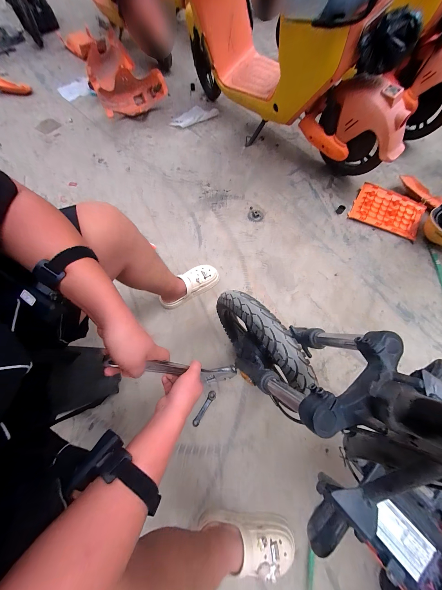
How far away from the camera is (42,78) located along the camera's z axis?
1432 millimetres

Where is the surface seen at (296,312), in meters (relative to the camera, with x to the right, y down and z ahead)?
(0.325, 0.076, 0.846)

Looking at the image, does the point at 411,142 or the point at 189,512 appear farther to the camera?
the point at 411,142

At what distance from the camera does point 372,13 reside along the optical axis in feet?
2.182

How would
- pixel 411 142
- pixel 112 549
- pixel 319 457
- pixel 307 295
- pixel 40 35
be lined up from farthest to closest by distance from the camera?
pixel 40 35 → pixel 411 142 → pixel 307 295 → pixel 319 457 → pixel 112 549

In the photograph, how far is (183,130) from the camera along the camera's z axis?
130.5cm

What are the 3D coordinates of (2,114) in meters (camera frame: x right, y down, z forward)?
(-1.408, -1.158, 1.268)

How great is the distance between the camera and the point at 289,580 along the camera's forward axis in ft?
1.803

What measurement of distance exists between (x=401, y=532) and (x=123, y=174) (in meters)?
1.642

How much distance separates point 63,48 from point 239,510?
9.690ft

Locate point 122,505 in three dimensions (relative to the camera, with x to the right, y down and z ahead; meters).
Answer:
(-0.116, 0.247, 0.232)

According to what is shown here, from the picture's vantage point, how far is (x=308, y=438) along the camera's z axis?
27.11 inches

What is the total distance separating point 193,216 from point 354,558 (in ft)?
4.458

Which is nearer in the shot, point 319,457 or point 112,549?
point 112,549

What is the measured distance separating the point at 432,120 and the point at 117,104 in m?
1.917

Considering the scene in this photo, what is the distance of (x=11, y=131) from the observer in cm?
123.1

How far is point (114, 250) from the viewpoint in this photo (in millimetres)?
385

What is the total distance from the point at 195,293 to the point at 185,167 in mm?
807

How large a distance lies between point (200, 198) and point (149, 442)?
42.68 inches

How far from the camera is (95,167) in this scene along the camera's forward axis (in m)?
1.138

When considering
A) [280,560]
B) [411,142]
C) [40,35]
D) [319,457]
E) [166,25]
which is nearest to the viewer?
[280,560]

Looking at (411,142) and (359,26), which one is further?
(411,142)

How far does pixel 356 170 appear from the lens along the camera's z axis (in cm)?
108.6
